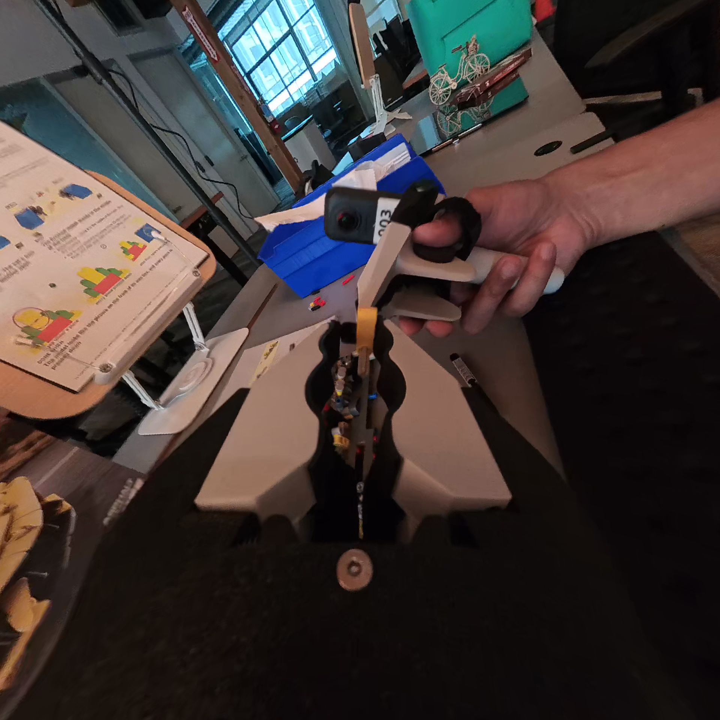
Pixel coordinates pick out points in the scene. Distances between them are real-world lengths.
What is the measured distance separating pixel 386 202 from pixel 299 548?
26.9cm

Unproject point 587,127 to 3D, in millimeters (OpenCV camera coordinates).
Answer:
(318, -325, 423)

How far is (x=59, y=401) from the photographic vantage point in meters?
0.346

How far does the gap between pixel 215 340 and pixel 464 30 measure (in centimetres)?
117.3

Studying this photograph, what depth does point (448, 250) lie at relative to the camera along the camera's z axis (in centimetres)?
18.0

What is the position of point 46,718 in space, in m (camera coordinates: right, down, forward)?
(-0.040, 0.046, 0.038)

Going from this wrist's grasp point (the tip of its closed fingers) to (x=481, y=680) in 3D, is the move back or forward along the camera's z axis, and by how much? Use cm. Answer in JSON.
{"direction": "back", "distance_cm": 11.3}

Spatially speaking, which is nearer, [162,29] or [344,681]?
[344,681]

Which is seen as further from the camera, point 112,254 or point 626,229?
point 112,254

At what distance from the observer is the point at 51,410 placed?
340mm

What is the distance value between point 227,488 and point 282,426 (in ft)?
0.066

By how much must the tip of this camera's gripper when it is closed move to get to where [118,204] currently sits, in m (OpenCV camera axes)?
(-0.371, -0.224, 0.311)

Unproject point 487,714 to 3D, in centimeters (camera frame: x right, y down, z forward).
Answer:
(1.6, 4.3, 3.7)

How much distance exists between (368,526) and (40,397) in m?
0.392

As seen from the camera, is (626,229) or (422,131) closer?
(626,229)

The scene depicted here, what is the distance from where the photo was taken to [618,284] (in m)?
0.212

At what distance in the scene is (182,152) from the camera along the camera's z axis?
13.679 feet

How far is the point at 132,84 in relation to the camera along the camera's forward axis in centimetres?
379.0

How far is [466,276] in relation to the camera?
170 millimetres

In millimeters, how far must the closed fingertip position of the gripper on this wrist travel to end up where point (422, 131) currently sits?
1007

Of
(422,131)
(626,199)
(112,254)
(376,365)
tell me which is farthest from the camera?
(422,131)

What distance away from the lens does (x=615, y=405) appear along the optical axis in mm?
168

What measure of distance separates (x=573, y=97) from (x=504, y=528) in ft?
2.427

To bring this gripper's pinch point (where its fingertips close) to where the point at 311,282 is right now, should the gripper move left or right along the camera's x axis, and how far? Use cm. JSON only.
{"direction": "left", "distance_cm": 8.4}

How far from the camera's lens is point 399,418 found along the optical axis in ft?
0.278

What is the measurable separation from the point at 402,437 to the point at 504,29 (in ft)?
4.505

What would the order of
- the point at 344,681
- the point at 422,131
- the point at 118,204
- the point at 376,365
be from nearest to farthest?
the point at 344,681, the point at 376,365, the point at 118,204, the point at 422,131
